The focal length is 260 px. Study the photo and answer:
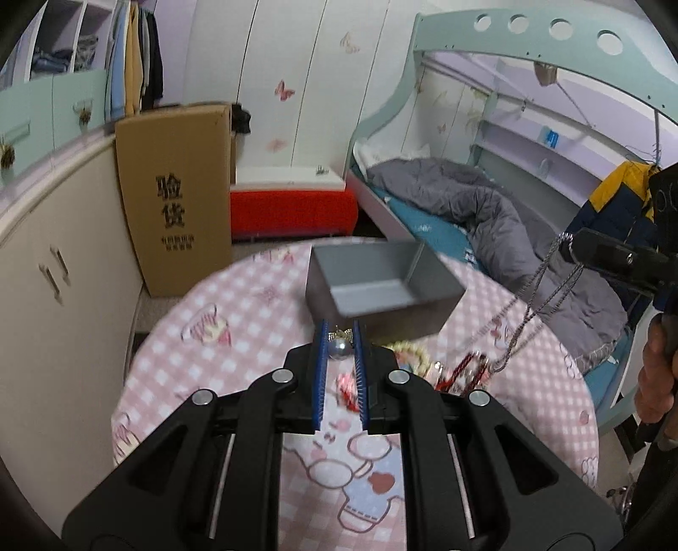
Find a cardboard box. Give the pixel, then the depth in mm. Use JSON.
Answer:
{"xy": [178, 195], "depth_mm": 817}

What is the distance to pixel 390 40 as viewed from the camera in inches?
48.26

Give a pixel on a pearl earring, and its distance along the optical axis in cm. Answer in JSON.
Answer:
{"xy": [340, 346], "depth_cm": 13.2}

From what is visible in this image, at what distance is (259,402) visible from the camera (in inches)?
2.56

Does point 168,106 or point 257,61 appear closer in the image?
point 168,106

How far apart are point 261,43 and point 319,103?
0.544 meters

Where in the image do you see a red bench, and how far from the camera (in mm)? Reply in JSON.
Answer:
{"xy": [293, 212], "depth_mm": 1430}

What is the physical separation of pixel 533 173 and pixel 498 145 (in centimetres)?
46.3

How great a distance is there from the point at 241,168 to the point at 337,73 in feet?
2.748

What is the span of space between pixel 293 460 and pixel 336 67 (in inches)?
68.81

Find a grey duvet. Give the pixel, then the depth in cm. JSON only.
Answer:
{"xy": [466, 204], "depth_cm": 116.0}

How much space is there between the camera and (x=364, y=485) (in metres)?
0.144

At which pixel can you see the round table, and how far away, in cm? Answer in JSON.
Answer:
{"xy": [237, 339], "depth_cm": 23.2}

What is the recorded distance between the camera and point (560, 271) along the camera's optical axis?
87.2 centimetres

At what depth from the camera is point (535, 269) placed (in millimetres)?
710

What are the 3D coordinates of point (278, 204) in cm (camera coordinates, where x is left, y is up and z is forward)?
(34.0, 31.3, 136.5)

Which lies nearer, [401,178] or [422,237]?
[422,237]

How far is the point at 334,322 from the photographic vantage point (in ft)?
0.681

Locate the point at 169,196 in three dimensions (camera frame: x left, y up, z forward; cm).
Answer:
(64.0, 24.4, 80.2)

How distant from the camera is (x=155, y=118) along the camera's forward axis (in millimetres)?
606

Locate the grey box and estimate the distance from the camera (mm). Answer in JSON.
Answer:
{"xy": [382, 288], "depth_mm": 328}

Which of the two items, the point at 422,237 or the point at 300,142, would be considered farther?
the point at 300,142

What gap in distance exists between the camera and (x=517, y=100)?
145.2 cm
